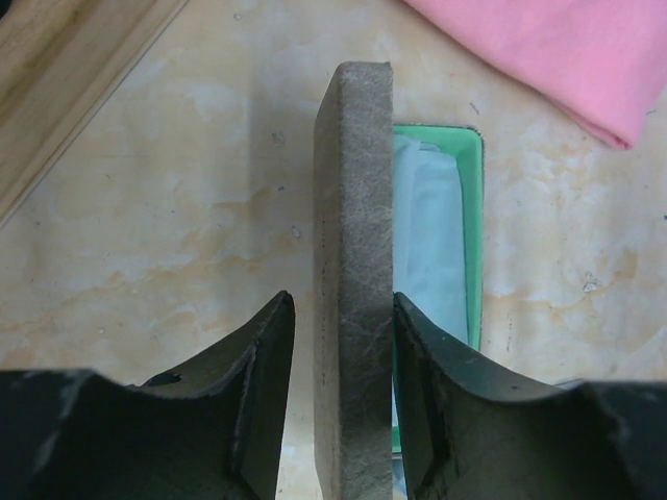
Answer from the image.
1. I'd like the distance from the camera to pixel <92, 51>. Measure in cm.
15.8 centimetres.
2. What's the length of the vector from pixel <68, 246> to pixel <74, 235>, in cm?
0.6 centimetres.
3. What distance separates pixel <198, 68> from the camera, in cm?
19.5 centimetres.
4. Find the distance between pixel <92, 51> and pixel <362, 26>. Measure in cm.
12.5 centimetres.
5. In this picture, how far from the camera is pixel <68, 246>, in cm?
18.7 centimetres.
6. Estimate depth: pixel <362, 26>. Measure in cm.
20.7 centimetres.
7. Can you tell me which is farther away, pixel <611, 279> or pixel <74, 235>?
Pixel <611, 279>.
